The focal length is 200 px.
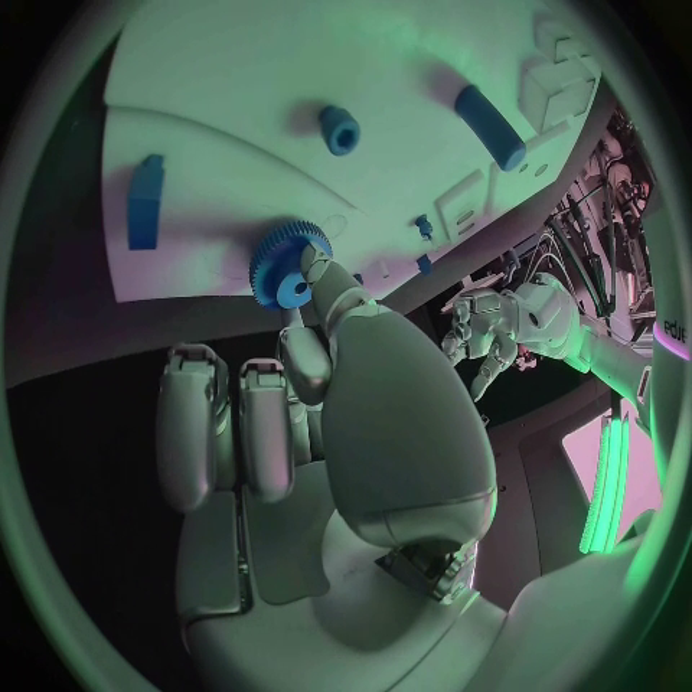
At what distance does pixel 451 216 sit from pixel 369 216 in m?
0.105

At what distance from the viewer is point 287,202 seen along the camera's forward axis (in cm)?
10.0

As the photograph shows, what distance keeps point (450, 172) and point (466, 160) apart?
0.017 meters

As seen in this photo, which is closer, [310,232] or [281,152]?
[281,152]

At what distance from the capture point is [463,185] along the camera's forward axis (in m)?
0.133

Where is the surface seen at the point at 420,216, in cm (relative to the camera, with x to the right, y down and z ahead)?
(7.9, -10.2, 16.7)

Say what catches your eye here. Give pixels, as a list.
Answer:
- board (289,87)
- gear (281,265)

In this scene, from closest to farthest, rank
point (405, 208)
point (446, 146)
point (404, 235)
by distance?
1. point (446, 146)
2. point (405, 208)
3. point (404, 235)

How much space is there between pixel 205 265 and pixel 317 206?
0.270 ft

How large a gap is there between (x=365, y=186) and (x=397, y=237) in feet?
0.314

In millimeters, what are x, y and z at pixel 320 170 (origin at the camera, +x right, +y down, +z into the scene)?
(-10, -70, 82)

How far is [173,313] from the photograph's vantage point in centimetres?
13.4

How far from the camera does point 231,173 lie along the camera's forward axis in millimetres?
68

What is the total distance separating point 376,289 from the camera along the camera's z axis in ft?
1.032

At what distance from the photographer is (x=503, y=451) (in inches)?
68.47

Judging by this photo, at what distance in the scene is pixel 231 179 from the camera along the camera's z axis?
7.1 cm

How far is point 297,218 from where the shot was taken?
0.116 m

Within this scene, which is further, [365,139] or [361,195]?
[361,195]
